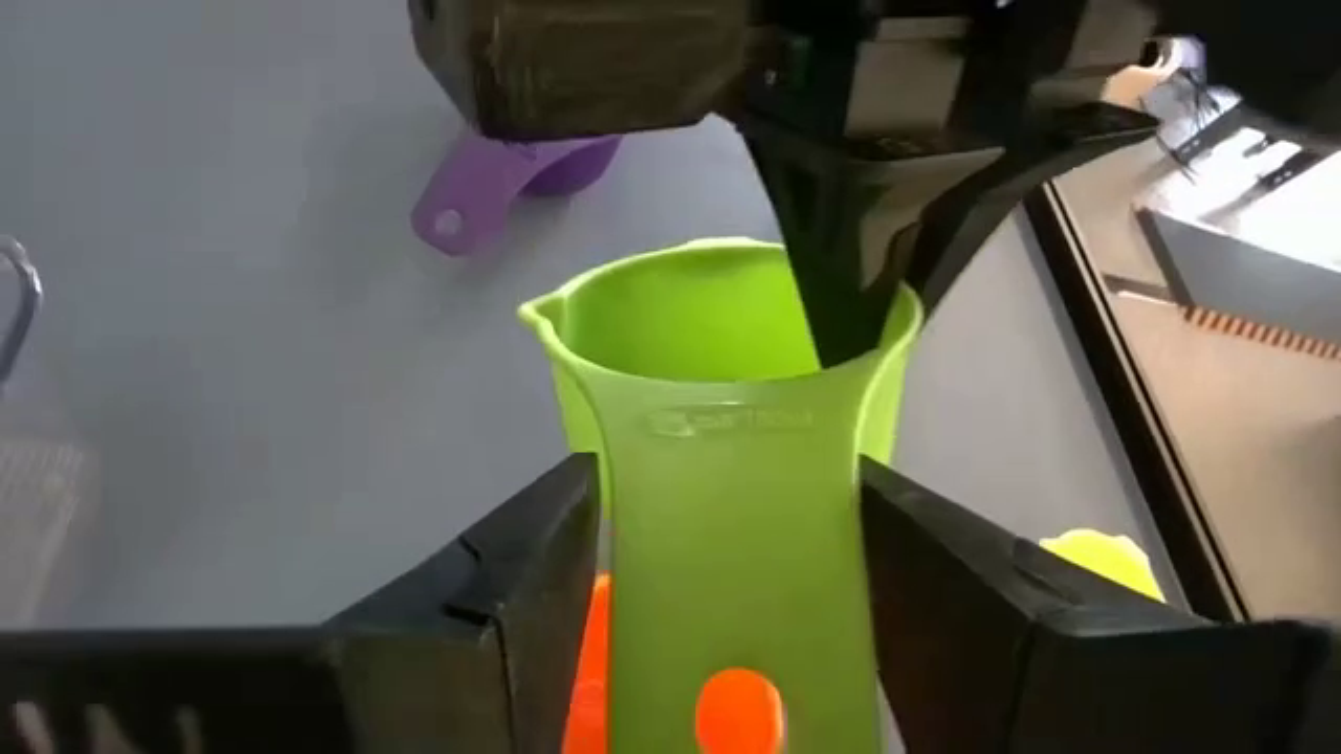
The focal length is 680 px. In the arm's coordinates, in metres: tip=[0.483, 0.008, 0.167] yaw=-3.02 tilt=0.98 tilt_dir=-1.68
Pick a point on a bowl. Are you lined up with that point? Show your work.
Bowl: pixel (734, 482)
Spot straight below the gripper: (731, 491)
Gap right in the picture ≈ -0.003 m
Gap up in the picture ≈ -0.003 m
Picture right, in the arm's axes = (cos(yaw), sin(yaw)) = (cos(-3.02), sin(-3.02)) = (-0.993, -0.121)
Picture up, in the arm's axes = (-sin(yaw), cos(yaw)) = (0.121, -0.993)
Move = gap right * picture right + gap up * picture up = -0.003 * (-0.993, -0.121) + (-0.003) * (0.121, -0.993) = (0.003, 0.003) m
New position = tip + move = (0.483, 0.008) + (0.003, 0.003) = (0.486, 0.011) m
Distance to move = sqrt(0.003^2 + 0.003^2) = 0.004 m
Lined up (within 0.02 m)? 0.004 < 0.02, so yes
